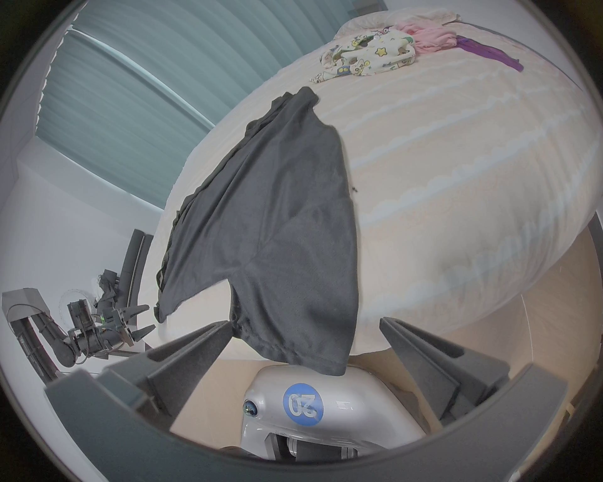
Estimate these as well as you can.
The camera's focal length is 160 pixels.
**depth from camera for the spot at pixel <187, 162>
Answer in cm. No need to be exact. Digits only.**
111

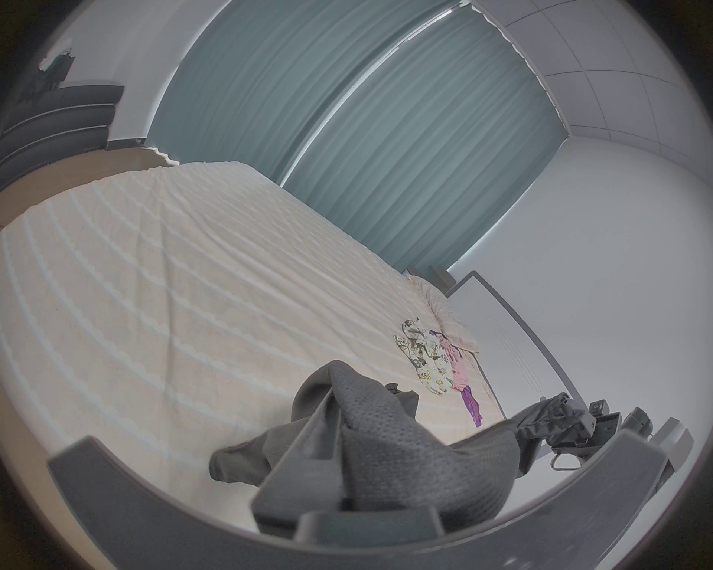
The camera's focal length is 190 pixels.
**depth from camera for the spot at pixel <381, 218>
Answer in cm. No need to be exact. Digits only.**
164

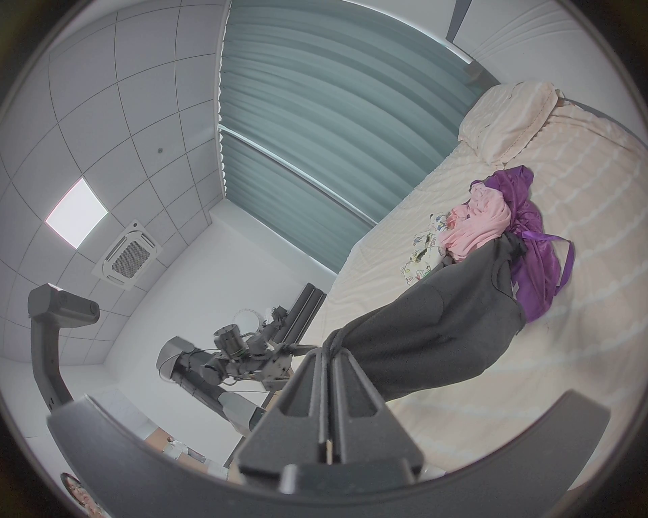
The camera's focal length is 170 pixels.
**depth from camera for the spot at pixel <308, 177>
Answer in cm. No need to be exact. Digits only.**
200

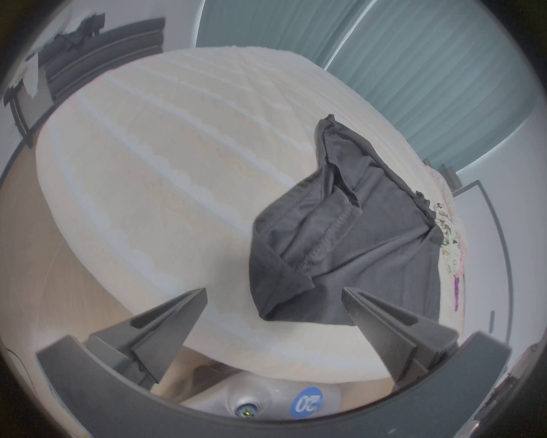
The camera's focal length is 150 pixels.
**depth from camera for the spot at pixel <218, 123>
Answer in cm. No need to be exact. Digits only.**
17

